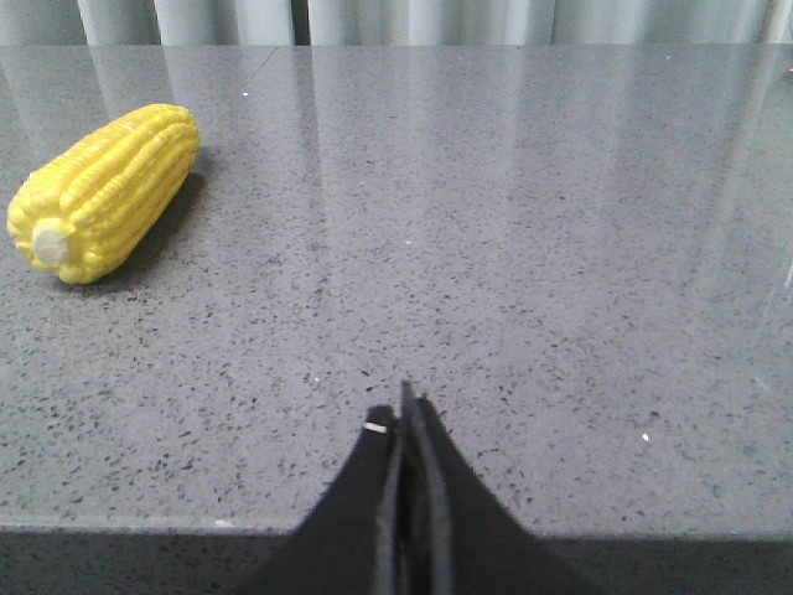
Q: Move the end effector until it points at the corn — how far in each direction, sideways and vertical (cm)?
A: left: 12.9 centimeters / up: 1.1 centimeters
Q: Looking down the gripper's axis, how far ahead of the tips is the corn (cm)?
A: 14.5 centimeters
